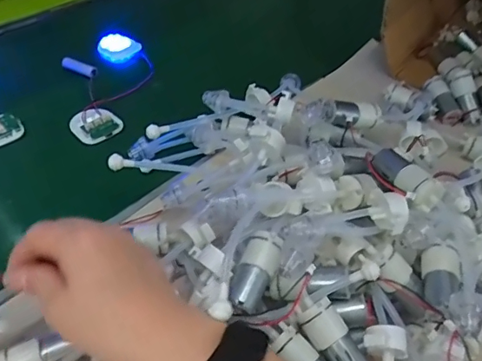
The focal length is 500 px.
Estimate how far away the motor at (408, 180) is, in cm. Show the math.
Edge pixels: (380, 150), (437, 204)
Real size ≈ 6.1 cm
Size in pixels = sqrt((437 - 380)^2 + (204 - 150)^2) = 79 px
Distance from the camera = focal length * real size / size in pixels = 500 * 6.1 / 79 = 38.6 cm
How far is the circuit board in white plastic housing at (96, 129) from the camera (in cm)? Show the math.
Edge pixels: (69, 126), (124, 126)
Real size ≈ 6.3 cm
Size in pixels = 124 - 69 = 55 px
Distance from the camera = focal length * real size / size in pixels = 500 * 6.3 / 55 = 57.3 cm
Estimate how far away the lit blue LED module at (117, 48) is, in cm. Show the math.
Edge pixels: (97, 48), (142, 48)
Real size ≈ 6.4 cm
Size in pixels = 142 - 97 = 45 px
Distance from the camera = focal length * real size / size in pixels = 500 * 6.4 / 45 = 71.1 cm
